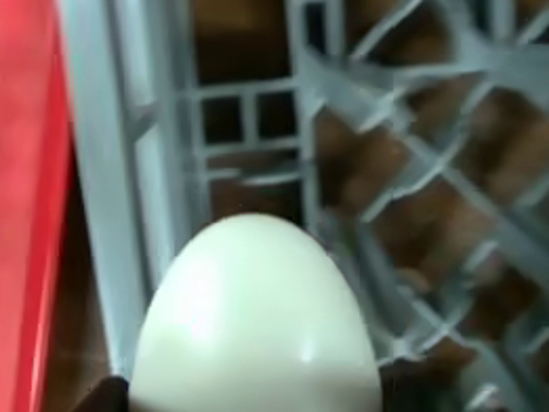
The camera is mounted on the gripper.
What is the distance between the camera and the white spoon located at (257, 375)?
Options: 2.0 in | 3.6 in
3.6 in
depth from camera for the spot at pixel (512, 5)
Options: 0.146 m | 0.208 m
0.208 m
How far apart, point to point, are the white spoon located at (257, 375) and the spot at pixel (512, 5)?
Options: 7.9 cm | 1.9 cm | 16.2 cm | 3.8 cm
16.2 cm
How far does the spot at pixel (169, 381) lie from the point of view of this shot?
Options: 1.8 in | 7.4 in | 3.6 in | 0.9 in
3.6 in
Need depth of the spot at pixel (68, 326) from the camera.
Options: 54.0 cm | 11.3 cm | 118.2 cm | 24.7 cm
24.7 cm
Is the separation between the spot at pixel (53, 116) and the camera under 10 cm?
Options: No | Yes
No
